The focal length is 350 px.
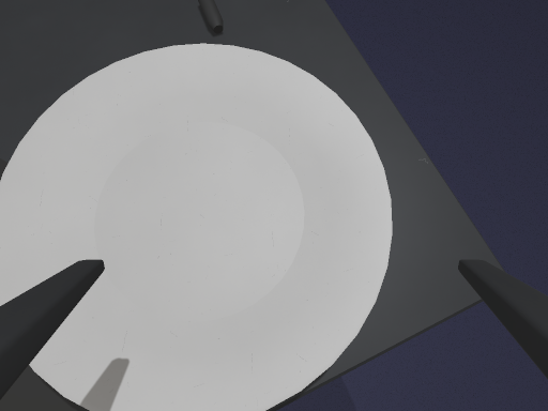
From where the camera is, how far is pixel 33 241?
205 mm

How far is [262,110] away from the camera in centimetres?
24.4

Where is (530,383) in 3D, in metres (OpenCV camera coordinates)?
(0.730, 0.507, 1.003)

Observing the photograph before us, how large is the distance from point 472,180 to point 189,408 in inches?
50.00

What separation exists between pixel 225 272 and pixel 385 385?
974mm

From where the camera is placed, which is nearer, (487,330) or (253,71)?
(253,71)

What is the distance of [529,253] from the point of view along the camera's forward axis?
1125 millimetres

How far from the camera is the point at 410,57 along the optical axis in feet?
4.487

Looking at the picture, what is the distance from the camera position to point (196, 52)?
0.243 metres

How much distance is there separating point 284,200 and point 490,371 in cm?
110.5

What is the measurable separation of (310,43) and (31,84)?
212 mm

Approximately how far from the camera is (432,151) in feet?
4.058

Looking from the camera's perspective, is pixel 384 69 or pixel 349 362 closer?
pixel 349 362

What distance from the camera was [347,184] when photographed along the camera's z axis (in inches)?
8.71

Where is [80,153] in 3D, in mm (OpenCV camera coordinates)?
(-126, -34, 229)

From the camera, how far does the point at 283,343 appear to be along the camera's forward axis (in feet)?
0.627

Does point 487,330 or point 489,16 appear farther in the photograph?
point 489,16
